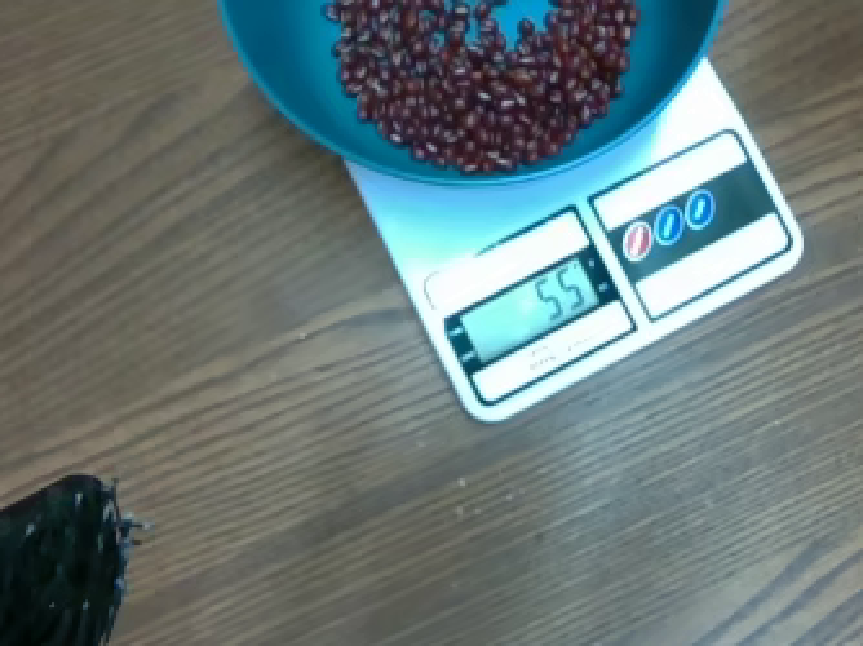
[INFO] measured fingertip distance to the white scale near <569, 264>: 9.5 in.
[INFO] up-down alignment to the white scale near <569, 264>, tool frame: Down 3.4 in.
